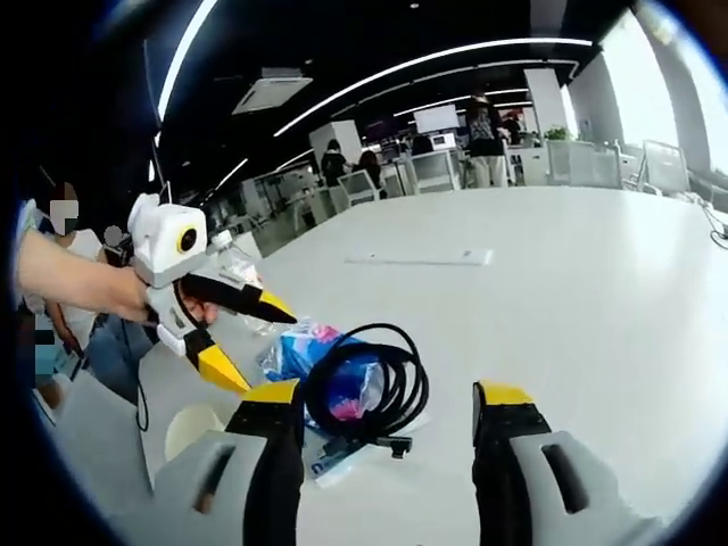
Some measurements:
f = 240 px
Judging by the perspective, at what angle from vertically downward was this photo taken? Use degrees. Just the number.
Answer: 65
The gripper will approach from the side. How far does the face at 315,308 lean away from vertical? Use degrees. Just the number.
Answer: 90
